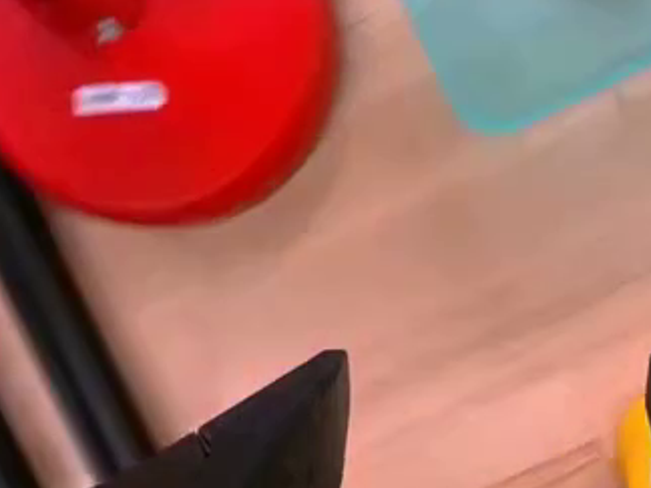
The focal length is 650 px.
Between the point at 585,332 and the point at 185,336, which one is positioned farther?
the point at 185,336

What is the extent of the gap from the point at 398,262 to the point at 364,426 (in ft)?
0.236

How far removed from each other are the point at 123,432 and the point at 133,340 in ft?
0.128

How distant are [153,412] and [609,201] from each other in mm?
215

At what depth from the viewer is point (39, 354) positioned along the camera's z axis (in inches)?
11.50

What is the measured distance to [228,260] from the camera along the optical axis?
0.289m

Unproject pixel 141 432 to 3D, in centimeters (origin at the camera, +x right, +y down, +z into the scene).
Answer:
(-7.7, 8.1, 29.2)

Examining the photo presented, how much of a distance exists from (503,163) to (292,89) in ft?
0.294

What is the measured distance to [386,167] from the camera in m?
0.276

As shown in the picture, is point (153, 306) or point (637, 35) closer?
point (637, 35)

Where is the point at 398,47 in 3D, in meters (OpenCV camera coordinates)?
(0.031, -0.082, 0.275)

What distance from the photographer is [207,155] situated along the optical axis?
0.263m

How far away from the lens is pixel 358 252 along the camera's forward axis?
0.278 m

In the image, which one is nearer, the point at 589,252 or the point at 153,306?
the point at 589,252

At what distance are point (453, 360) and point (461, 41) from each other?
0.134m

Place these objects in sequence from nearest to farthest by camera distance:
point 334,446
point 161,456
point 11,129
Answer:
point 161,456 → point 334,446 → point 11,129

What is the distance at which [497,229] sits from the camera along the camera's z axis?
0.873 feet

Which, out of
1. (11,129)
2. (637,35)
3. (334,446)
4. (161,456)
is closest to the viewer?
(161,456)

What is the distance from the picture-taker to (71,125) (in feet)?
0.894

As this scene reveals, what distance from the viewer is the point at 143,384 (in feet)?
0.973

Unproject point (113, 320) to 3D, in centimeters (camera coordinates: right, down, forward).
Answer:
(-9.0, 3.4, 29.9)

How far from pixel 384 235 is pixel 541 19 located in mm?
111

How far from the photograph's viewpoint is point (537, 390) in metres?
0.262
